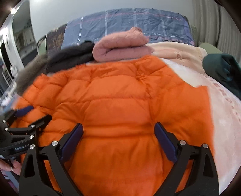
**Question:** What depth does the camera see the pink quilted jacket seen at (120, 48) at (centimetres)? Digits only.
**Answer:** 30.7

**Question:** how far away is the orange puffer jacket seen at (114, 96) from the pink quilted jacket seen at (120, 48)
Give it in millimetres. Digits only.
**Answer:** 256

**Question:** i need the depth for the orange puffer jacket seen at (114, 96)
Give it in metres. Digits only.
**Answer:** 0.124

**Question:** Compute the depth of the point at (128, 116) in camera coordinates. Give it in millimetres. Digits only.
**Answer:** 107

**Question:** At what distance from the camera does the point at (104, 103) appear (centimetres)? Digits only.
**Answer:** 11.7

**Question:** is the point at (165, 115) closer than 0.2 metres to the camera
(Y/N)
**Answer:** Y

